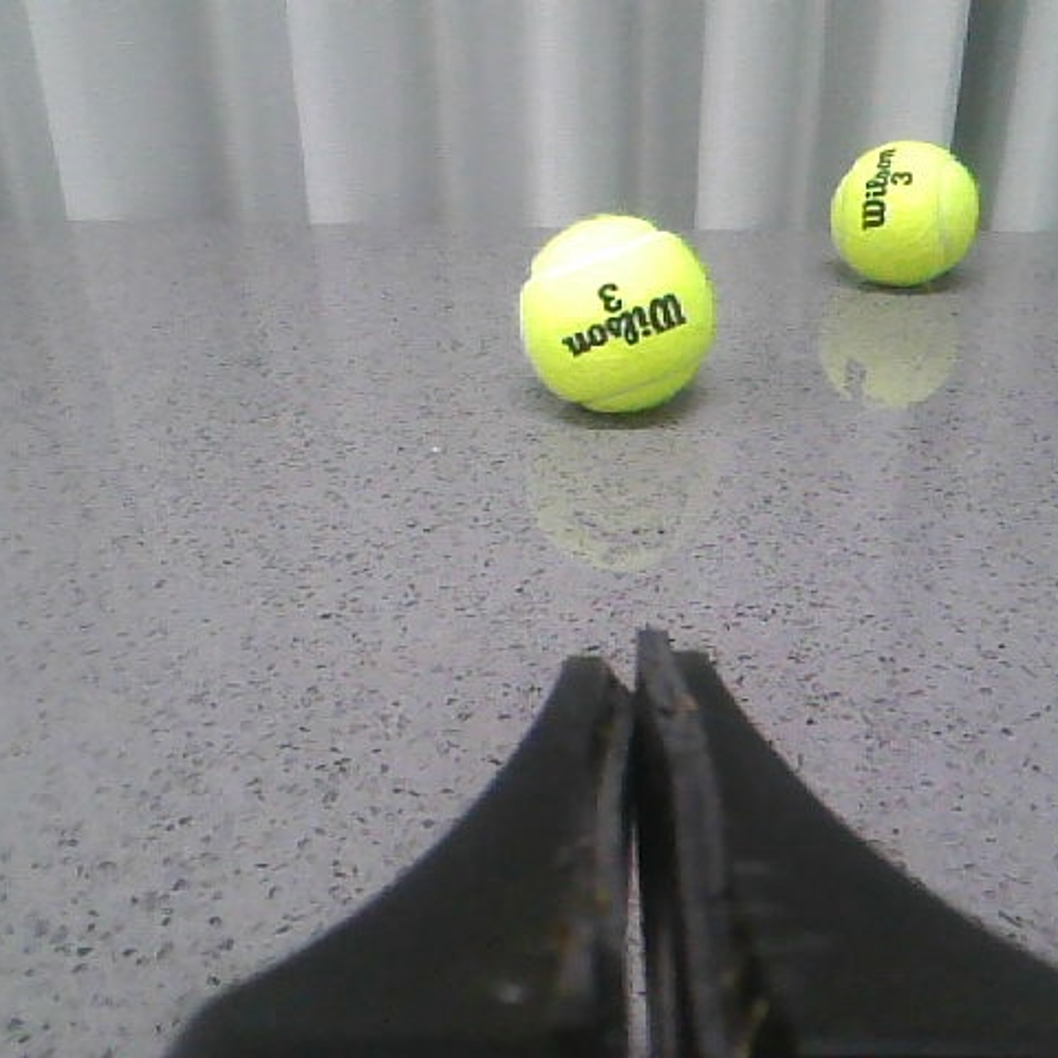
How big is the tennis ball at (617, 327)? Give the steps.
Actual size ≈ 6.6 cm
Endpoints: (617, 217), (617, 411)
Size in pixels = 411 − 217 = 194 px
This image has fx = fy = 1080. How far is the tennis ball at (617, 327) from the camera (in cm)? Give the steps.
Distance from the camera = focal length × actual size ÷ size in pixels = 1080 × 6.6 ÷ 194 = 36.7 cm
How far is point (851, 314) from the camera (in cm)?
49.4
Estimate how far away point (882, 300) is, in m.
0.512
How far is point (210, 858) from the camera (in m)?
0.199
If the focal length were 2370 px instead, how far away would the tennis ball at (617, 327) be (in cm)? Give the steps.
Distance from the camera = focal length × actual size ÷ size in pixels = 2370 × 6.6 ÷ 194 = 80.6 cm
